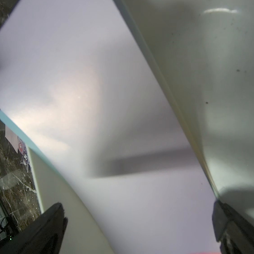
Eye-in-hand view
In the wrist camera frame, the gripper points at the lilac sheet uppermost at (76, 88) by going up.
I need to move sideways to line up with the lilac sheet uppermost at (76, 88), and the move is 3.6 centimetres left.
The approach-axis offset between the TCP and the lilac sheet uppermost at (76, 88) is 2.2 centimetres.
